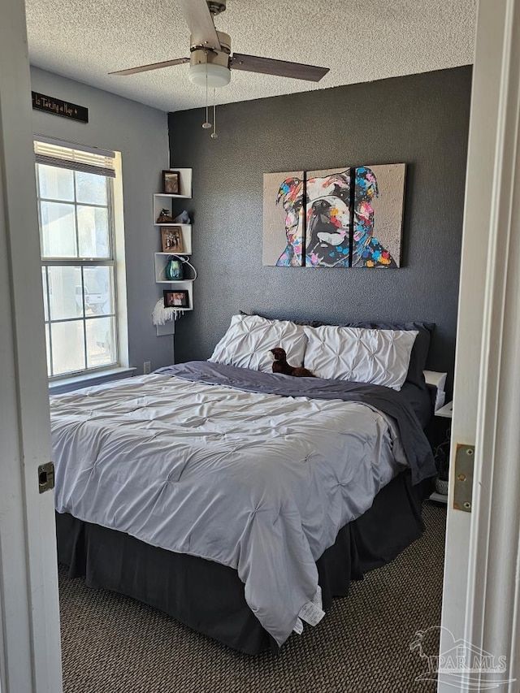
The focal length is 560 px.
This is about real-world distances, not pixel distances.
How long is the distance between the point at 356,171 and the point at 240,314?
138cm

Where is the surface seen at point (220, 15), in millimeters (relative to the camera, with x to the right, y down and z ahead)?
(-193, -1620, 2727)

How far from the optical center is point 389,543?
9.15 feet

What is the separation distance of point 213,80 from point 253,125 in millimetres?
1788

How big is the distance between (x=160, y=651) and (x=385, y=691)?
0.83 meters

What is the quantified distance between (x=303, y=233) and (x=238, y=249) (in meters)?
0.61

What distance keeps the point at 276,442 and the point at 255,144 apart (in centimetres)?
275

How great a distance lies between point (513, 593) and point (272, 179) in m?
3.82

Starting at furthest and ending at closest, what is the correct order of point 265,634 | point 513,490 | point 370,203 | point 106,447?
point 370,203
point 106,447
point 265,634
point 513,490

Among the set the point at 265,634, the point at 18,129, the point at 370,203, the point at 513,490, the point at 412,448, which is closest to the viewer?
the point at 513,490

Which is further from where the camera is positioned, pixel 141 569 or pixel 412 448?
pixel 412 448

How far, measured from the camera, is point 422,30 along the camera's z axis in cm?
289

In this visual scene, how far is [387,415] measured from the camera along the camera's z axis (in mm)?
2928

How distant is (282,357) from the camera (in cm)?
370

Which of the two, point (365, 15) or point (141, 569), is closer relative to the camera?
point (141, 569)

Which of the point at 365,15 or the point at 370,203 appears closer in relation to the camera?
the point at 365,15

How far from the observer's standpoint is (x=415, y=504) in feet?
9.92

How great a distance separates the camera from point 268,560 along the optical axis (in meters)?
1.93

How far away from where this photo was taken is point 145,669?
2.00 m

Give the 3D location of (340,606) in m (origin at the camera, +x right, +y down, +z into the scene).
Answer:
(0.34, 1.11, 2.38)

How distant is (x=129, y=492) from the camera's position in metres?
2.28

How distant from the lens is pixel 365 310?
3955 millimetres

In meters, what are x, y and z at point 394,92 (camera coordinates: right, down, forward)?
(0.89, -1.68, 3.67)
